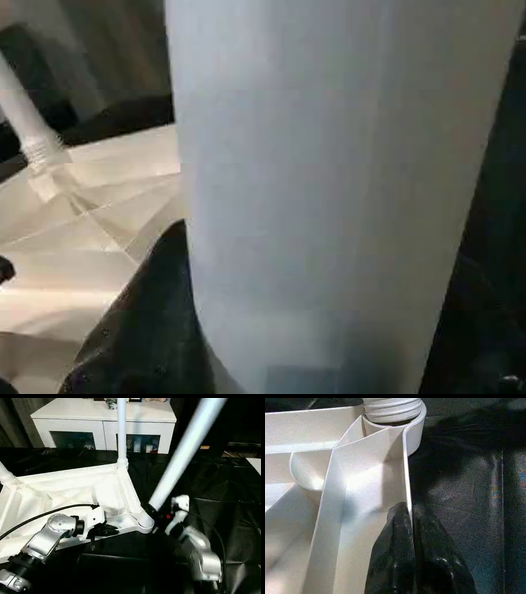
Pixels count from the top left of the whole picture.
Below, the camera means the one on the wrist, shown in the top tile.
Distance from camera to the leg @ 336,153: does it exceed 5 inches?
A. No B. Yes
A
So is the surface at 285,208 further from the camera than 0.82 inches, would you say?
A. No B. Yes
B
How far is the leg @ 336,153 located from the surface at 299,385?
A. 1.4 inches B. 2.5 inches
A
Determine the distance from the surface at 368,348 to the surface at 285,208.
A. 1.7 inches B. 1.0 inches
B
